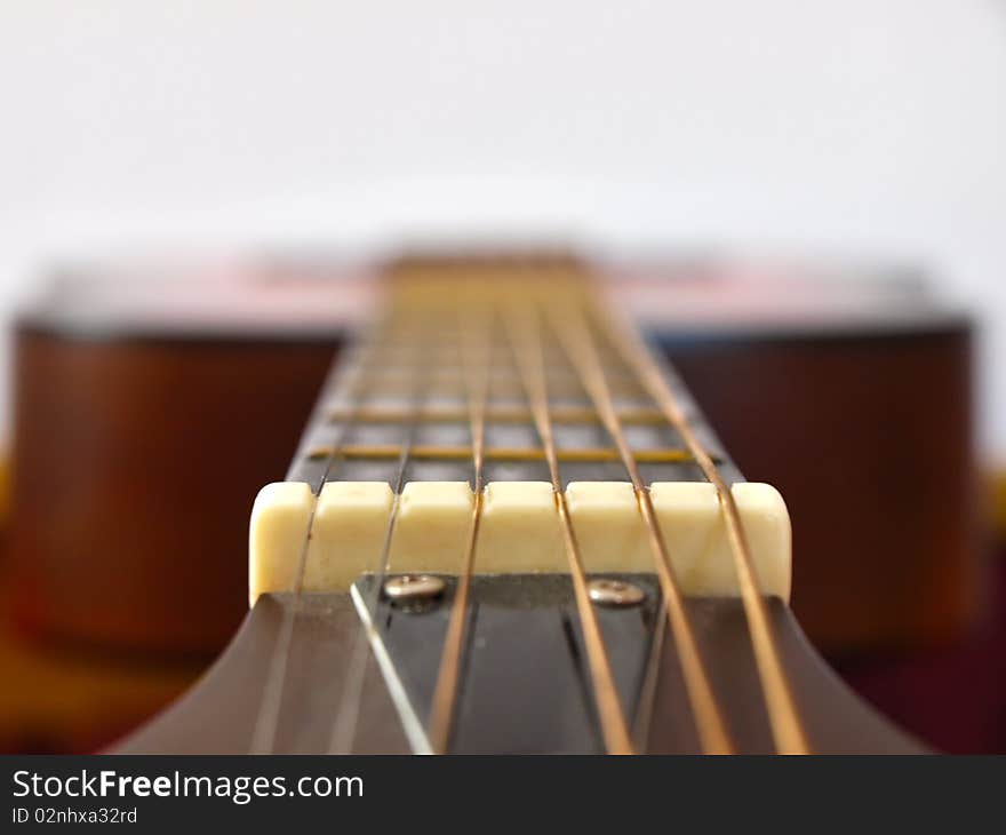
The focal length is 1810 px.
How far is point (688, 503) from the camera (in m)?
0.159
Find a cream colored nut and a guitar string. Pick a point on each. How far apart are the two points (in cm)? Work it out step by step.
Cream colored nut: at (712, 542), depth ≈ 15.5 cm
Guitar string: at (583, 603), depth ≈ 15.1 cm
Difference in the image plane ≈ 1.2 cm
Depth difference = 15.5 - 15.1 = 0.4 cm
Total distance = √(difference in the image plane² + depth difference²) = √(1.2² + 0.4²) = 1.3 cm
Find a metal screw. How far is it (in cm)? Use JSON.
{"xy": [614, 593], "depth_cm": 15.1}
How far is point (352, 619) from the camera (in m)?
0.149
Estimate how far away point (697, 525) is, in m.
0.157
